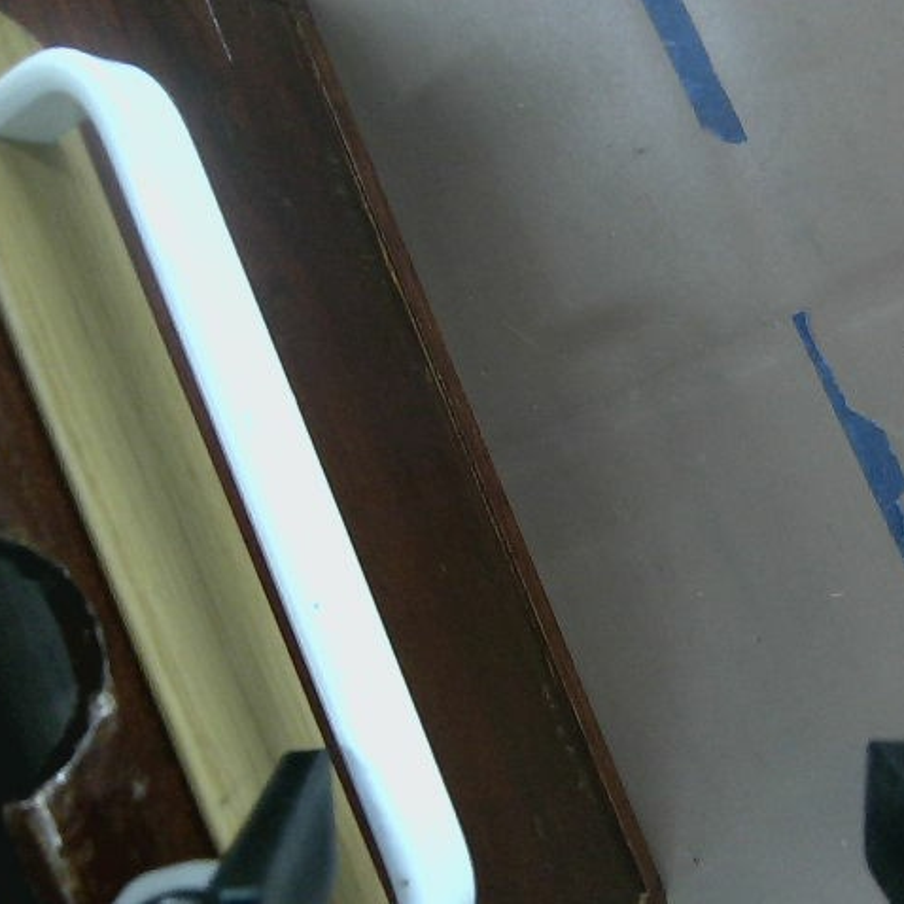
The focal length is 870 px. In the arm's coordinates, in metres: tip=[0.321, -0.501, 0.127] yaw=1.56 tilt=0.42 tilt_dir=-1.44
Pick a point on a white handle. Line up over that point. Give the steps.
White handle: pixel (38, 101)
Going straight down, the gripper lands at: (735, 576)
Offset right in the image ~ -0.082 m
Offset up in the image ~ 0.119 m
Image right, in the arm's axes = (cos(yaw), sin(yaw)) = (cos(1.56), sin(1.56)) = (0.011, 1.000)
Image up, in the arm's axes = (-sin(yaw), cos(yaw)) = (-1.000, 0.011)
Move = offset right * image right + offset up * image up = -0.082 * (0.011, 1.000) + 0.119 * (-1.000, 0.011) = (-0.120, -0.081) m
New position = tip + move = (0.321, -0.501) + (-0.120, -0.081) = (0.201, -0.582) m
Length of the move = sqrt((-0.120)**2 + (-0.081)**2) = 0.145 m
Lined up already (within 0.02 m)? 0.145 >= 0.02, so no
